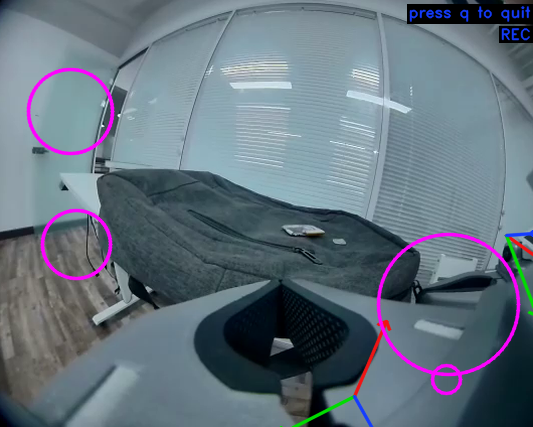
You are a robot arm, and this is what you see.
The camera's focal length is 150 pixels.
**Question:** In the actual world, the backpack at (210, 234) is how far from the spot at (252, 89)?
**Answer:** 0.920m.

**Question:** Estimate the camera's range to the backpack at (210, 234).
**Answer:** 0.155m.

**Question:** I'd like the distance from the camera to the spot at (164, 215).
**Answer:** 0.140m.

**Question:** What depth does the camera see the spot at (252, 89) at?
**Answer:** 0.717m.

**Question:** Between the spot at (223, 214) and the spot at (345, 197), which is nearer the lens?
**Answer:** The spot at (223, 214).

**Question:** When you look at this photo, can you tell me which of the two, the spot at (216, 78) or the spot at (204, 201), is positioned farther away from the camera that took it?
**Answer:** The spot at (216, 78).

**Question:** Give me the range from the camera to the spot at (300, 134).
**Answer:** 0.684m.

